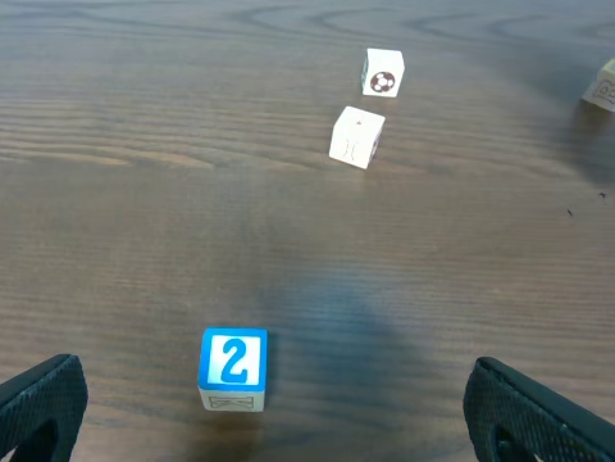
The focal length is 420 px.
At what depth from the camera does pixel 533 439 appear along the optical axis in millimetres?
75

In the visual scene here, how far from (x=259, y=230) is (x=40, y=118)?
21.6 centimetres

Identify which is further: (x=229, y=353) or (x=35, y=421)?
(x=229, y=353)

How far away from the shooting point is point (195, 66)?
15.35 inches

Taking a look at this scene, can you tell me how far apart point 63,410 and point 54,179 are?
0.250m

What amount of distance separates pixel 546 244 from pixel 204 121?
26.8cm

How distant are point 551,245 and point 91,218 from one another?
306 millimetres

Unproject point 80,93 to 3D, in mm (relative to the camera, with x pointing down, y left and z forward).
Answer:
(-122, 200, 349)

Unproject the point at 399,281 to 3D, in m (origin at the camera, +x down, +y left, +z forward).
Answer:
(0.031, -0.055, 0.258)

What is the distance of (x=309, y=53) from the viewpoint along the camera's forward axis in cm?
42.2

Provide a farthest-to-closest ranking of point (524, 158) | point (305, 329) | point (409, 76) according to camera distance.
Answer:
1. point (409, 76)
2. point (524, 158)
3. point (305, 329)

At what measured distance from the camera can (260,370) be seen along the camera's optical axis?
18.2 cm

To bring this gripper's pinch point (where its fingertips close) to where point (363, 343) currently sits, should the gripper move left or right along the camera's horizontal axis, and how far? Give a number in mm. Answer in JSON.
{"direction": "right", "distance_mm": 39}

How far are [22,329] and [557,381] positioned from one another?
0.943 ft

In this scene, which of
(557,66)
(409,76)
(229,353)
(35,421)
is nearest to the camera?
(35,421)

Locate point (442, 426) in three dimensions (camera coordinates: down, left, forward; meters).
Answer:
(0.095, -0.065, 0.207)

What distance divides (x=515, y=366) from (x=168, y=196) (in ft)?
0.770

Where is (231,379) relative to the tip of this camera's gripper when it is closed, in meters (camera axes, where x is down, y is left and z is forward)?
(0.031, 0.024, 0.084)

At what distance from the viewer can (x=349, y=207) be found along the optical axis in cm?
29.3

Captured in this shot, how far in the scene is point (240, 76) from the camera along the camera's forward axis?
0.385 metres

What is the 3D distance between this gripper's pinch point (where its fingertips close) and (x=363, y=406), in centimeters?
13.1

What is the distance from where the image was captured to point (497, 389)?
8.6cm

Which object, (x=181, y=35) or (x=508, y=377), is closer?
(x=508, y=377)

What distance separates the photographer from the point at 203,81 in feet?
1.227

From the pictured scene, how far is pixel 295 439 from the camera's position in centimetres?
19.5

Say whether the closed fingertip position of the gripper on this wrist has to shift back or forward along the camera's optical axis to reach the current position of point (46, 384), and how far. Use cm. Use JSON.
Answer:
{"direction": "back", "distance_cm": 1.8}

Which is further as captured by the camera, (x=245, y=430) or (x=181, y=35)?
(x=181, y=35)
